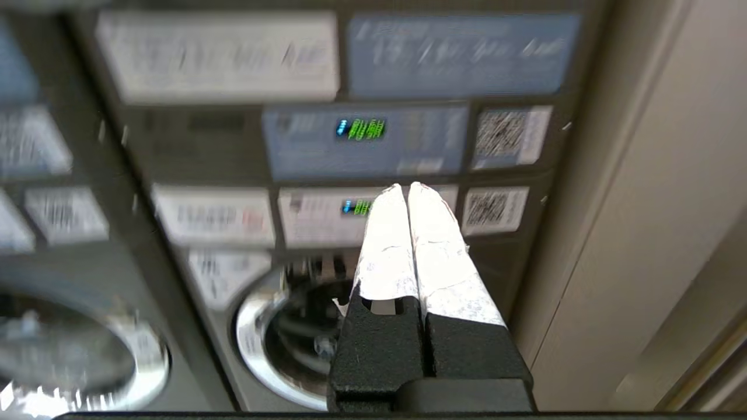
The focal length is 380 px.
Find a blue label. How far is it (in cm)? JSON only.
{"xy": [434, 56], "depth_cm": 47.6}
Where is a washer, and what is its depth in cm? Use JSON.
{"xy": [107, 350], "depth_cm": 83.6}
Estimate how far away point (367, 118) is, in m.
0.518
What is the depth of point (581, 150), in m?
0.618
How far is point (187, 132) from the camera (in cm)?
52.5
